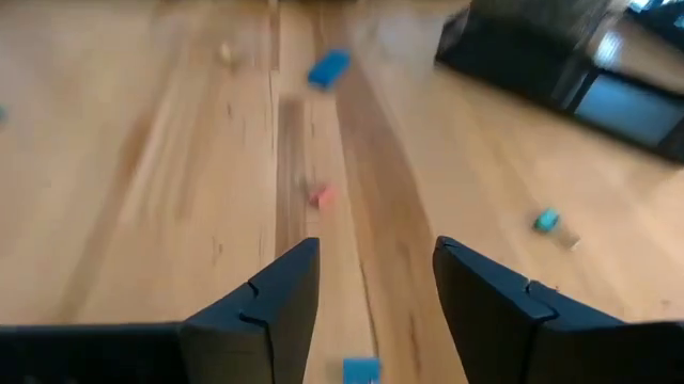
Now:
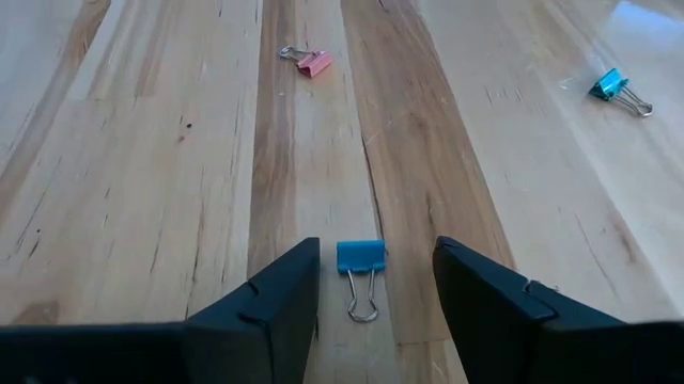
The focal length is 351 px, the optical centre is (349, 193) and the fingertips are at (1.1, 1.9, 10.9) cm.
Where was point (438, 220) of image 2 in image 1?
[418, 335]
